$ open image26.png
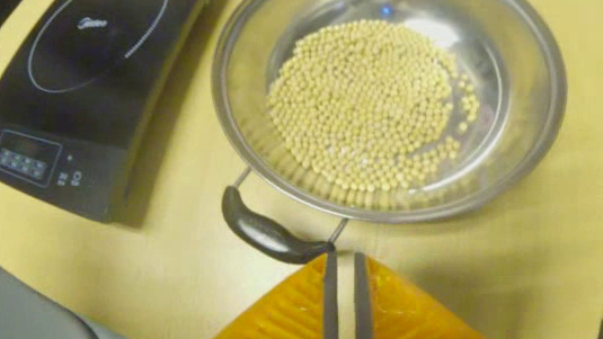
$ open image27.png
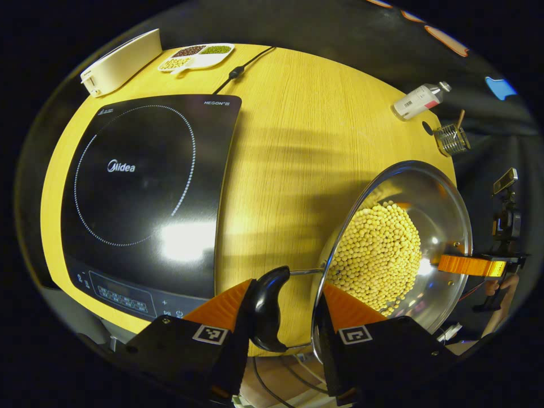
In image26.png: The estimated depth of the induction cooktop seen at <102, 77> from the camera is 29.9 cm.
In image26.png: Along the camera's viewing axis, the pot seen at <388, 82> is 28.3 cm out.
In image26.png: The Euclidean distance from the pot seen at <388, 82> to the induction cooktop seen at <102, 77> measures 26.8 cm.
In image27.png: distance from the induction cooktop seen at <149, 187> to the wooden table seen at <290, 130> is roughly 21.9 cm
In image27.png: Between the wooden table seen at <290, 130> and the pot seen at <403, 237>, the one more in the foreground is the pot.
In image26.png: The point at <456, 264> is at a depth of 23.7 cm.
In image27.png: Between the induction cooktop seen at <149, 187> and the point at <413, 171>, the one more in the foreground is the point at <413, 171>.
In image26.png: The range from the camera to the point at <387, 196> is 24.3 cm.
